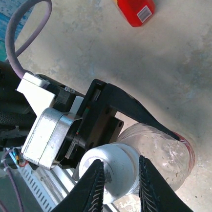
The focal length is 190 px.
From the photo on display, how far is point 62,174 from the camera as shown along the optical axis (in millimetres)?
454

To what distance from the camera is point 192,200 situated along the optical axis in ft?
0.999

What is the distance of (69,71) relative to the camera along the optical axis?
484 mm

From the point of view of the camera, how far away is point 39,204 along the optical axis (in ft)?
1.567

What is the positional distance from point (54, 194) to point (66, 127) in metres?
0.381

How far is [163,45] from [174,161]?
259 mm

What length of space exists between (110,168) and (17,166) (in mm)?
516

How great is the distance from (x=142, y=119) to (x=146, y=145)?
3.2 cm

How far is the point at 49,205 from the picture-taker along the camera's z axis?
460mm

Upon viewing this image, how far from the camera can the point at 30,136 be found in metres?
0.148

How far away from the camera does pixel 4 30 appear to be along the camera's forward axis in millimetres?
643

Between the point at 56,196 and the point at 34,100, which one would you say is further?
the point at 56,196

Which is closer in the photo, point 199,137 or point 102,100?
point 102,100

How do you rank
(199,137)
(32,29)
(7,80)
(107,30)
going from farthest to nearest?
(32,29), (107,30), (199,137), (7,80)

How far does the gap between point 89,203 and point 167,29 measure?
0.374 meters

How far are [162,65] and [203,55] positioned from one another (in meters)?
0.074

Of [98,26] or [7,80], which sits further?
[98,26]

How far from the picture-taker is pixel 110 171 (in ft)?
0.335

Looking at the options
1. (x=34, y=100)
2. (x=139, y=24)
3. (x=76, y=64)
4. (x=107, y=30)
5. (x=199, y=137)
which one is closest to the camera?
(x=34, y=100)

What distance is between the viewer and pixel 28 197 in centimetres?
50.1

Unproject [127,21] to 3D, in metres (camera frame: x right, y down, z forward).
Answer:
(0.048, -0.185, 0.414)

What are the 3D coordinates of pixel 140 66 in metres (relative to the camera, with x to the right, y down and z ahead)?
(0.071, -0.080, 0.384)

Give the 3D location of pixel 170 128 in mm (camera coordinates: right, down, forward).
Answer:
(116, 41, 338)
